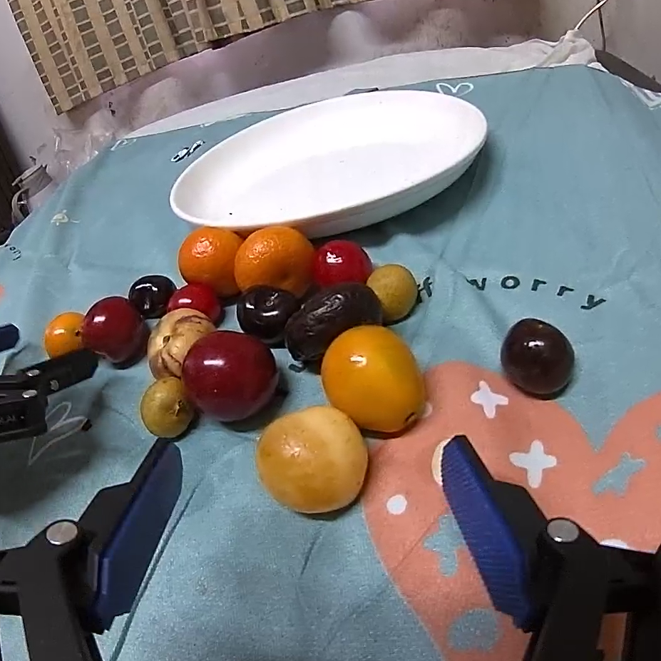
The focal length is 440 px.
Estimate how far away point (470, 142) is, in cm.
27.5
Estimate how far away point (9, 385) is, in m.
0.17
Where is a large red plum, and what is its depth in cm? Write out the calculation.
Position in the image: (230, 375)
Edges: (190, 348), (268, 403)
Size in pixels = sqrt((268 - 190)**2 + (403 - 348)**2) = 95 px
Real size ~ 4.1 cm
Depth = focal length * real size / size in pixels = 440 * 4.1 / 95 = 19.0 cm
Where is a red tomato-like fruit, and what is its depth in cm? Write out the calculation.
Position in the image: (341, 264)
Edges: (312, 265), (370, 260)
Size in pixels = sqrt((370 - 312)**2 + (265 - 260)**2) = 58 px
Real size ~ 3.0 cm
Depth = focal length * real size / size in pixels = 440 * 3.0 / 58 = 22.8 cm
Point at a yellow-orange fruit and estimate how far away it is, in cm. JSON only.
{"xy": [312, 457], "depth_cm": 13.9}
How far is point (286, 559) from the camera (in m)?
0.14
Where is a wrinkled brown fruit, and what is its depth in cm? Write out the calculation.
Position in the image: (334, 314)
Edges: (286, 346), (373, 292)
Size in pixels = sqrt((373 - 286)**2 + (346 - 292)**2) = 102 px
Real size ~ 4.3 cm
Depth = focal length * real size / size in pixels = 440 * 4.3 / 102 = 18.5 cm
